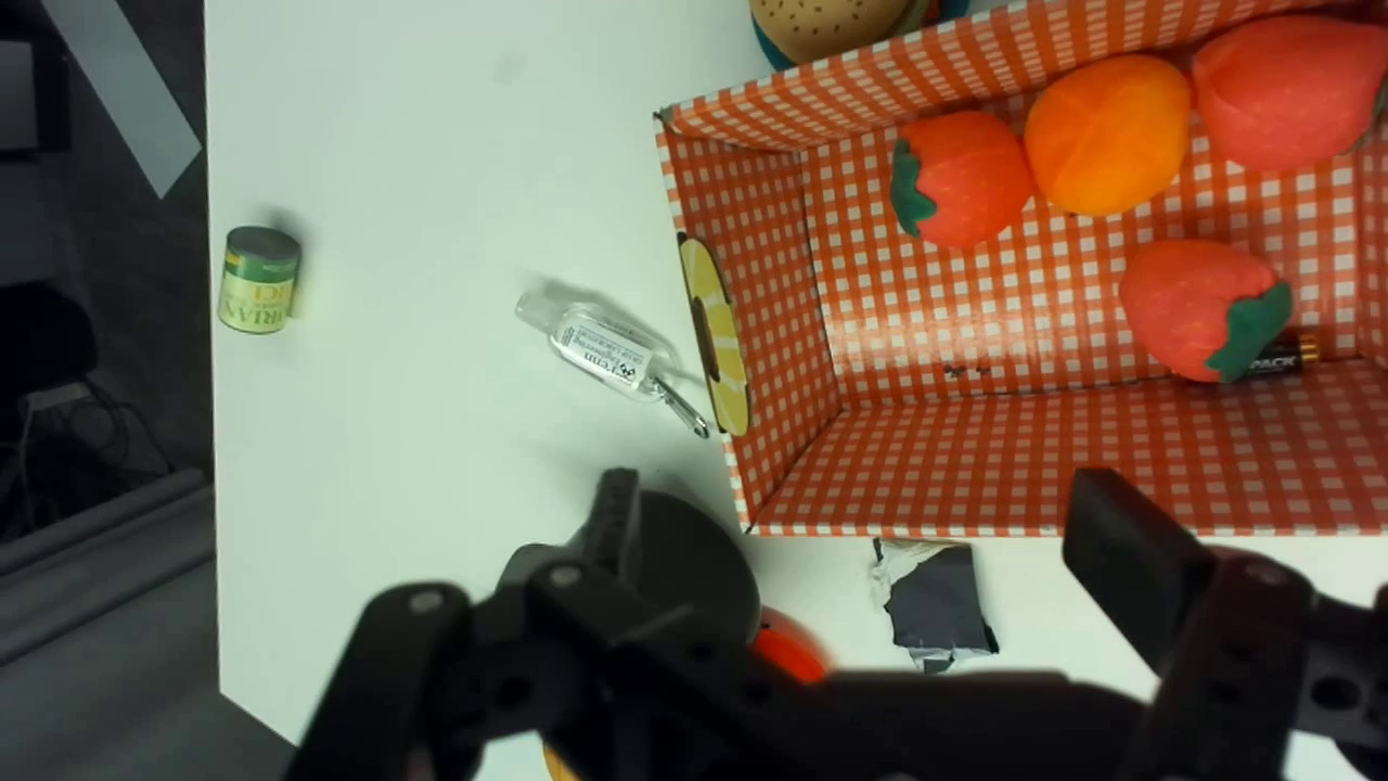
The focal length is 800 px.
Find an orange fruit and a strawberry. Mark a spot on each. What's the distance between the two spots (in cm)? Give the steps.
Orange fruit: pixel (1109, 135), depth ≈ 28.9 cm
Strawberry: pixel (1204, 309), depth ≈ 28.8 cm
Difference across the image ≈ 7.2 cm
Depth difference = 28.9 − 28.8 = 0.1 cm
Straight-line distance = √(difference across the image² + depth difference²) = √(7.2² + 0.1²) = 7.2 cm
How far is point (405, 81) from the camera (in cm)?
48.0
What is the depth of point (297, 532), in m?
0.661
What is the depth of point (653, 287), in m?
0.445
